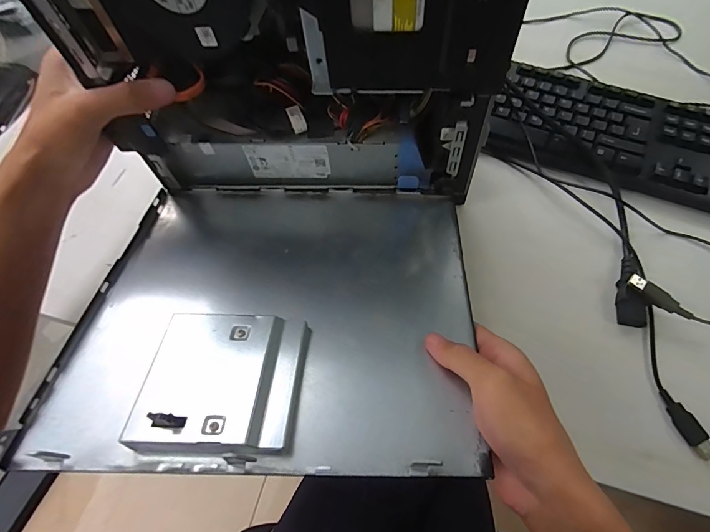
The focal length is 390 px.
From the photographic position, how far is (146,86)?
30.5 centimetres

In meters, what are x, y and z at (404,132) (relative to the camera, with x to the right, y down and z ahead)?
(0.047, -0.122, 0.361)

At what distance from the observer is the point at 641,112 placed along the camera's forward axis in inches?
16.67

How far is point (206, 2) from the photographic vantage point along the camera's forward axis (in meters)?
0.280

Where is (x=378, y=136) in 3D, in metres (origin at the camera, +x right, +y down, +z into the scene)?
(0.024, -0.119, 0.368)

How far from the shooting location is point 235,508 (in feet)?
3.082

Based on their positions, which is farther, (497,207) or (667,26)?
(667,26)

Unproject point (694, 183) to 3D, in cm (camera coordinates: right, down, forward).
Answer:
(34.8, -8.4, 37.3)

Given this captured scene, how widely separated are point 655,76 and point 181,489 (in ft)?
4.126

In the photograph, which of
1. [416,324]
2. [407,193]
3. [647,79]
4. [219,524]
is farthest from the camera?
[219,524]

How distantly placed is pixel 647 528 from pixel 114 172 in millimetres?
1215

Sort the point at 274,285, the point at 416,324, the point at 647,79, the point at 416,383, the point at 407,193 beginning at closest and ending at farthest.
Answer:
1. the point at 416,383
2. the point at 416,324
3. the point at 274,285
4. the point at 407,193
5. the point at 647,79

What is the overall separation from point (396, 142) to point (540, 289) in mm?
196

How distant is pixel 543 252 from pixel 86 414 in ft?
1.311

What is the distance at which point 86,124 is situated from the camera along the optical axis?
0.309m

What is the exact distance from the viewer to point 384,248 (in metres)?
0.355

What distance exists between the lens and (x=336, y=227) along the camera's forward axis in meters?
0.379

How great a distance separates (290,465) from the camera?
233 mm

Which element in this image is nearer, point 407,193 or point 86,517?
point 407,193

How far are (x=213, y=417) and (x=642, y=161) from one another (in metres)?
0.469

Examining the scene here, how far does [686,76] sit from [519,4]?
1.355 feet

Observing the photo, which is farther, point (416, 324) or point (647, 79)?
point (647, 79)

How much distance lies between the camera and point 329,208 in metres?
0.398
